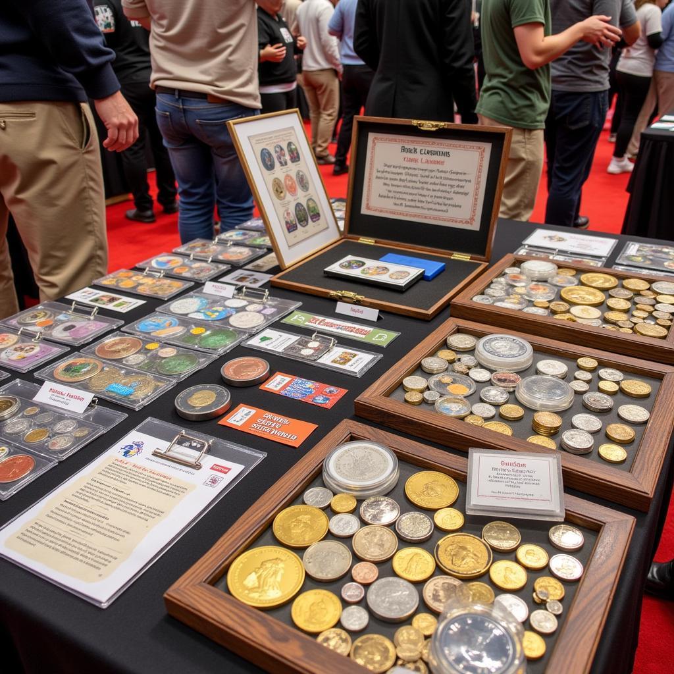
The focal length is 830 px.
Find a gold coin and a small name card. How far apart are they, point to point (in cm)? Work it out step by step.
Gold coin: at (265, 576), depth: about 63.9 cm
Small name card: at (515, 484), depth: about 68.5 cm
Offset across the image: about 21.0 cm
Depth offset = 68.5 - 63.9 = 4.6 cm
Total distance = sqrt(offset across the image^2 + depth offset^2) = sqrt(21.0^2 + 4.6^2) = 21.5 cm
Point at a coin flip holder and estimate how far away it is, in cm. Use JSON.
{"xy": [108, 380], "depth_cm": 88.8}
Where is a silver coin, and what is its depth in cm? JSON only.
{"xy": [392, 599], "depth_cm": 62.5}
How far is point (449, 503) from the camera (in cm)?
69.0
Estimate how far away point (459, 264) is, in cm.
111.6
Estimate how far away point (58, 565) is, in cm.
66.7
